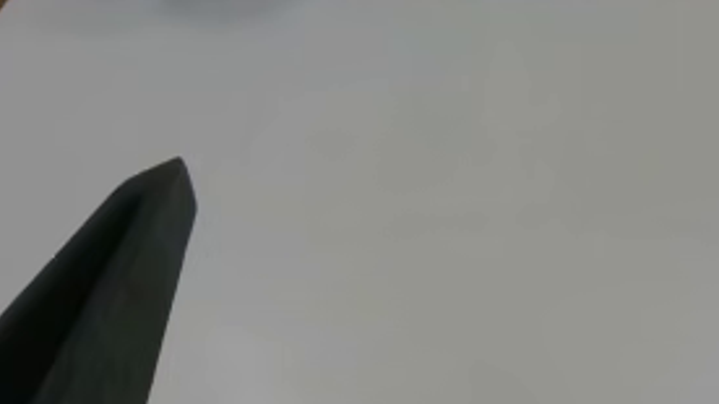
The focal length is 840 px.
Is the surface at [165, 152] more remote from the camera than the surface at [470, 295]? Return a boolean.
True
ok so the surface at [321, 274] and the surface at [175, 6], which one is further away from the camera in this shot
The surface at [175, 6].
From this vantage point, how far off is the surface at [230, 76]? [metres]
0.414 m.
For this image, determine the depth of the surface at [277, 402]. [metres]
0.273 m.
Not the pixel distance, the real one: how far is the surface at [165, 152] from the surface at [470, 295]? [metres]
0.156 m.
i need the depth for the surface at [329, 272]
[metres]
0.312 m.
